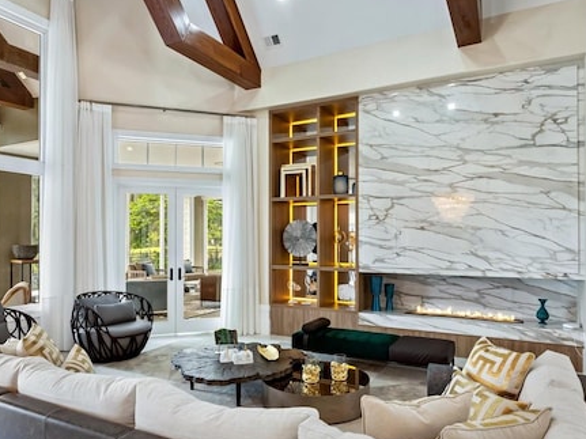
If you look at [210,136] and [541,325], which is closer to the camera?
[541,325]

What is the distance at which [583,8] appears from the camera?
469 cm

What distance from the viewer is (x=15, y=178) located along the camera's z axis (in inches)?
213

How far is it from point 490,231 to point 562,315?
1.32 m

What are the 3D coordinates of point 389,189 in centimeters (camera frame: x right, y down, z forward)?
(121, -37, 570)

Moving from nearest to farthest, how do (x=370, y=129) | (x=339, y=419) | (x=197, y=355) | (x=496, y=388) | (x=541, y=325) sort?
(x=496, y=388) < (x=339, y=419) < (x=197, y=355) < (x=541, y=325) < (x=370, y=129)

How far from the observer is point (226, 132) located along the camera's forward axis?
6.57m

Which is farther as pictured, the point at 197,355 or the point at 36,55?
the point at 36,55

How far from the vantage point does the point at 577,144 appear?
15.8 ft

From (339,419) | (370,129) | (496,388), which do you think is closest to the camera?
(496,388)

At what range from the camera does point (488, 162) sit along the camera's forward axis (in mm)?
5206

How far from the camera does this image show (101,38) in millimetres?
6034

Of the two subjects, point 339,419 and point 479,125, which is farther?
point 479,125

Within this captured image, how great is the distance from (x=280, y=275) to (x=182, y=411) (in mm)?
5066

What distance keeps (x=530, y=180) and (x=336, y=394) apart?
3.40 metres

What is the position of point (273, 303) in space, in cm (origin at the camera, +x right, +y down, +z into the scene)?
(-28, 123, 654)

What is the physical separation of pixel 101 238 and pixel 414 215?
3.98 meters

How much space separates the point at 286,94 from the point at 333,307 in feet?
9.89

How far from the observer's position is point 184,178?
6512mm

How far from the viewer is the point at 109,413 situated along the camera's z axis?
1813 mm

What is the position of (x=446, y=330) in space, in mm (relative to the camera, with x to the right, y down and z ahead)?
(1801, 1310, 5280)

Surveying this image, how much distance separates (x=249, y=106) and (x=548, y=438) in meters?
5.88

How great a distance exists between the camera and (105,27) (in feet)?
20.0
